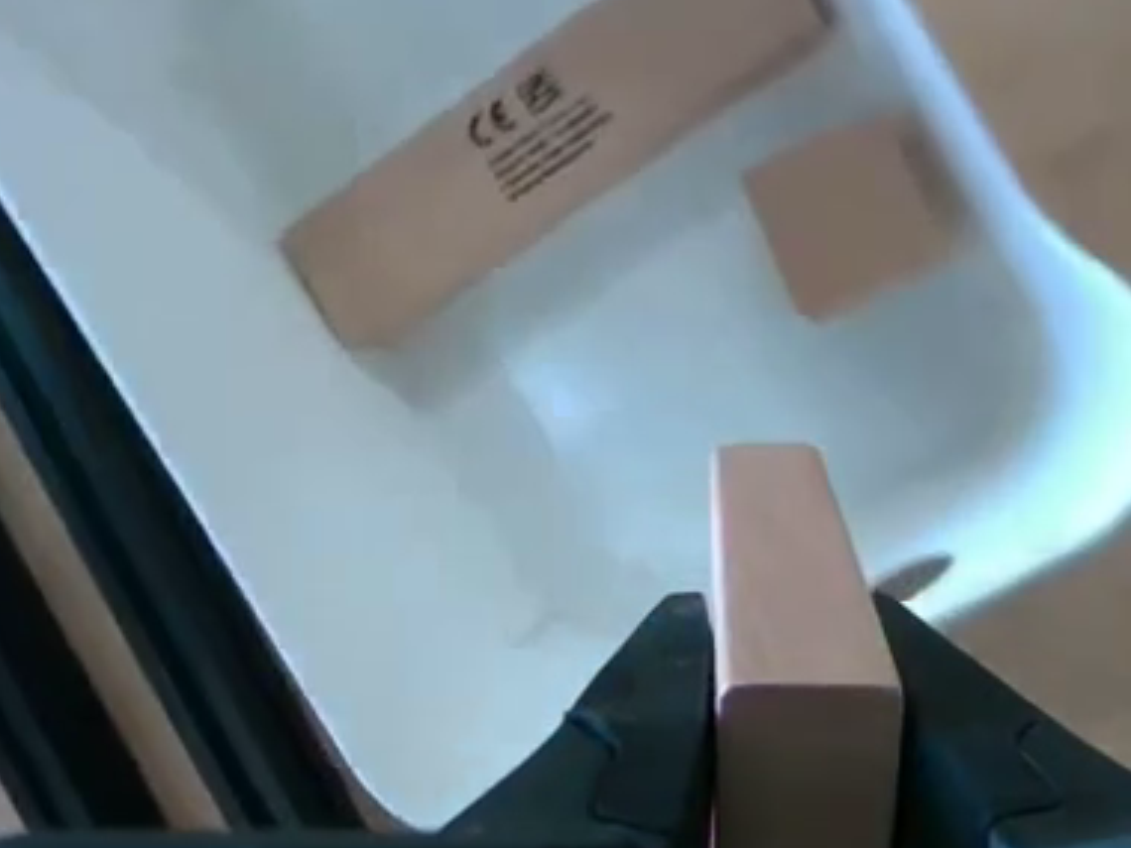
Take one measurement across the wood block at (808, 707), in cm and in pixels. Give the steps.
Physical size: about 1.5 cm
Edges: (715, 709), (903, 706)
Apparent size = sqrt((903 - 715)^2 + (709 - 706)^2) = 188 px
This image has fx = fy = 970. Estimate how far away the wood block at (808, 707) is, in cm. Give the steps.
Distance = focal length * physical size / apparent size = 970 * 1.5 / 188 = 7.7 cm
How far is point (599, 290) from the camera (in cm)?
21.8
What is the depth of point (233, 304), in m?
0.195
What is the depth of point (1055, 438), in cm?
19.7
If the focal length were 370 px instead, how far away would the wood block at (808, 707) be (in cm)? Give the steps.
Distance = focal length * physical size / apparent size = 370 * 1.5 / 188 = 3.0 cm
